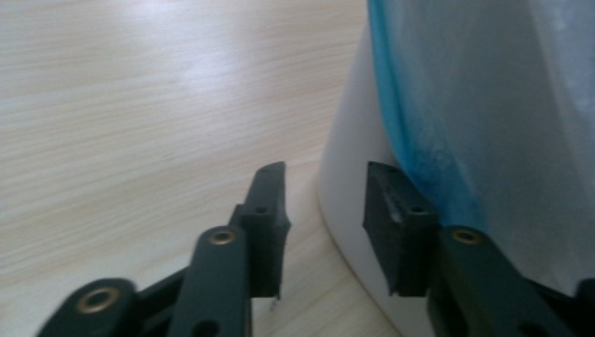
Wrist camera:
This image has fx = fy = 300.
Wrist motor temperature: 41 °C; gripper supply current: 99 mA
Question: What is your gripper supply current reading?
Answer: 99 mA

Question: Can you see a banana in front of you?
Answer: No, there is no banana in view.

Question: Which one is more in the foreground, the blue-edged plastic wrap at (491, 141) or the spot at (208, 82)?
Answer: The blue-edged plastic wrap at (491, 141)

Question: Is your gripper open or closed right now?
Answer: It is open.

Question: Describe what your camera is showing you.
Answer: Two dark gripper fingers reach in from the bottom of the view over a pale surface with a wood grain. On the right is a whitish object with a curved edge, with translucent material and a bright blue strip over it.

